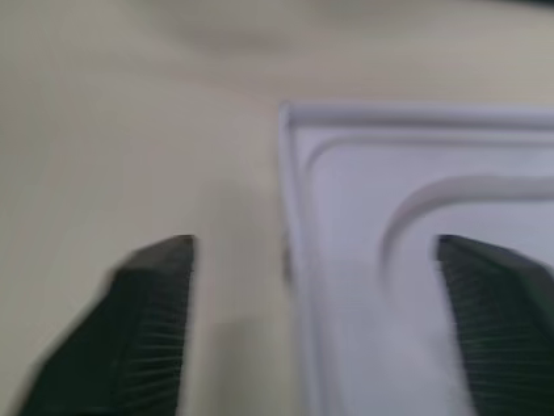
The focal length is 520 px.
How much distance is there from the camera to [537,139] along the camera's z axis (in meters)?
0.149

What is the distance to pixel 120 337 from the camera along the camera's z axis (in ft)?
0.214

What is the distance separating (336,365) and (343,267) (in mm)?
23

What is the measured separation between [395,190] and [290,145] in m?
0.030

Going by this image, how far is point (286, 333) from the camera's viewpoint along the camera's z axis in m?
0.113

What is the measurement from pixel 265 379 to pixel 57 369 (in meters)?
0.054

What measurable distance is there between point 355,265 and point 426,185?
1.25 inches

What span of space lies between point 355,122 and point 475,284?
0.068m

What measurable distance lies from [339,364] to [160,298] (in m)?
0.045

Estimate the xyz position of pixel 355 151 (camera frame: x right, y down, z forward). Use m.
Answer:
(0.021, -0.015, 0.138)

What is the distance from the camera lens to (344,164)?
5.30 inches

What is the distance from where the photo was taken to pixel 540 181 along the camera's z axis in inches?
5.60

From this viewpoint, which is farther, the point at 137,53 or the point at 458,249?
the point at 137,53

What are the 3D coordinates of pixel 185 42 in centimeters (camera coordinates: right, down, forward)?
(-2.9, -5.3, 16.6)

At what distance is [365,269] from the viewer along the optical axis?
11.8 centimetres

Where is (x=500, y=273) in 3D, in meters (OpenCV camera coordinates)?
(0.034, 0.010, 0.078)

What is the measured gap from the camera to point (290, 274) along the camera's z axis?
11.9 cm

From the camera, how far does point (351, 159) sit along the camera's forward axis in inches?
5.35

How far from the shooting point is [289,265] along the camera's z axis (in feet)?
0.394

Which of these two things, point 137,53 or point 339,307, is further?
point 137,53
